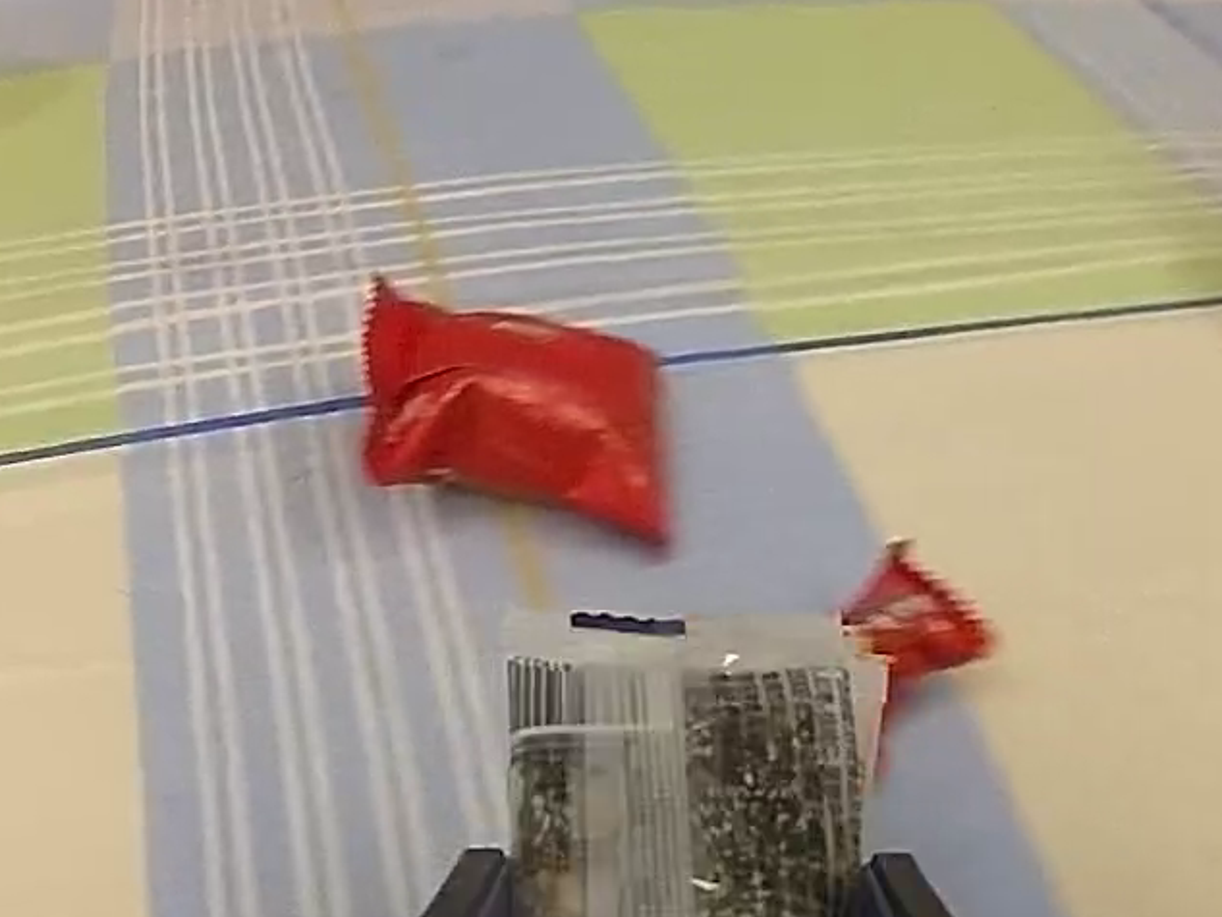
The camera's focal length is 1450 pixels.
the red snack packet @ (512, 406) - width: 0.035 m
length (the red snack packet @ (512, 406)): 0.058 m
